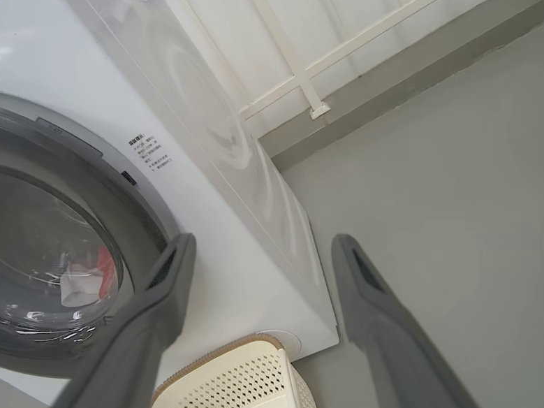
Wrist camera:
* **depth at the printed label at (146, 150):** 38.5 cm
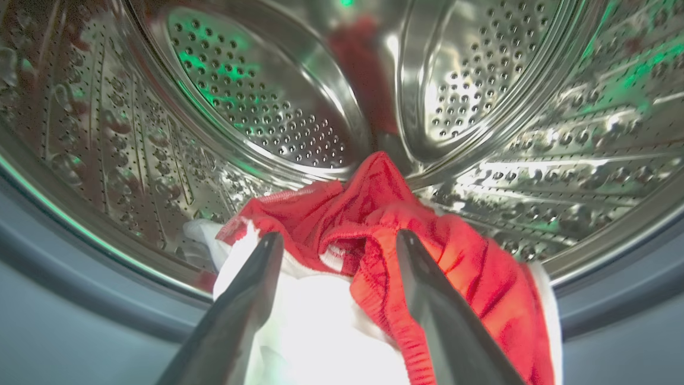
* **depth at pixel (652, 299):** 10.7 cm
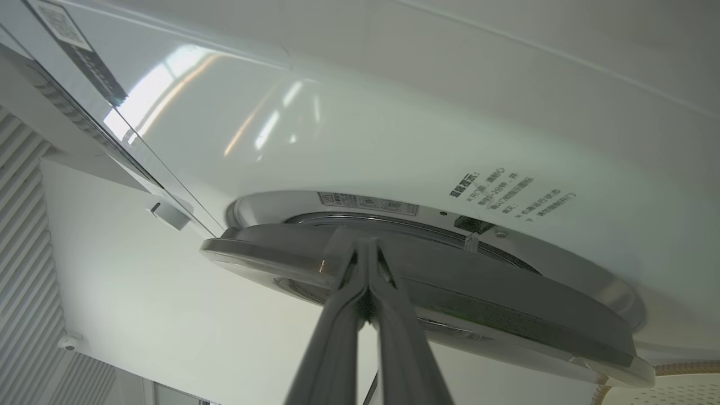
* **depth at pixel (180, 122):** 12.7 cm
